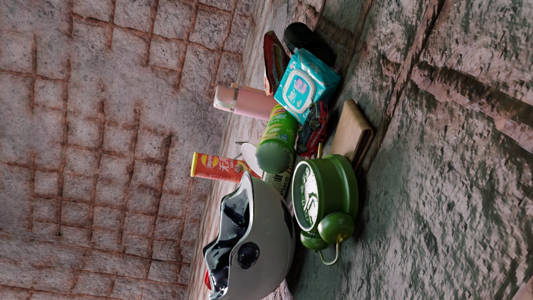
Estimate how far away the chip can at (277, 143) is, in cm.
78.4
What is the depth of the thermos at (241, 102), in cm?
96.5
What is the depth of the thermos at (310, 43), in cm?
82.8
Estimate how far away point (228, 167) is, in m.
1.060
